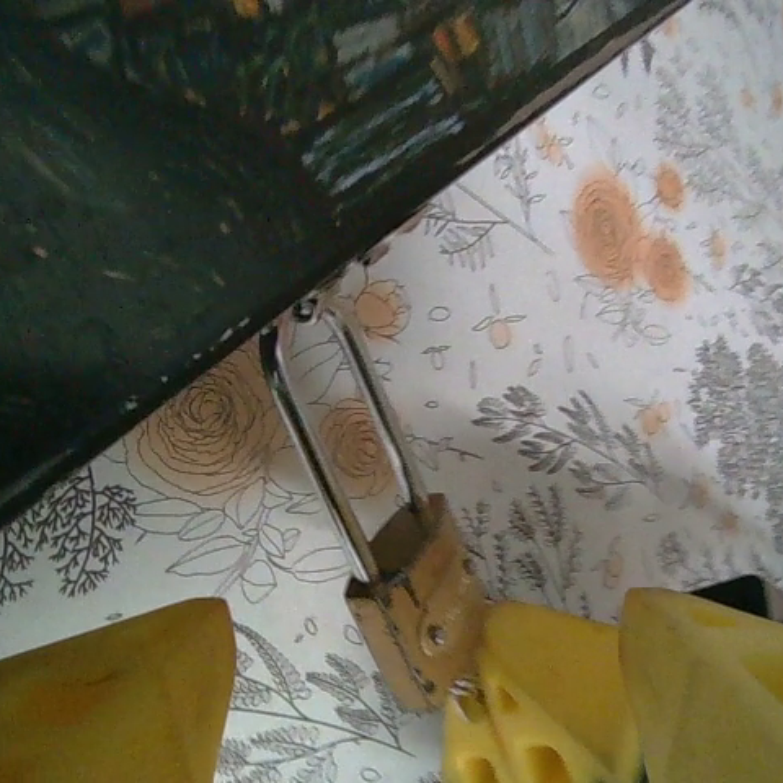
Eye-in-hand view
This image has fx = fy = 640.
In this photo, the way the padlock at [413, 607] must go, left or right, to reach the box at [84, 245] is left.
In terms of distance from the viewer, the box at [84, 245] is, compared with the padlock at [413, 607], closer.
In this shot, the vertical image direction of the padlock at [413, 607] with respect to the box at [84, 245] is down.
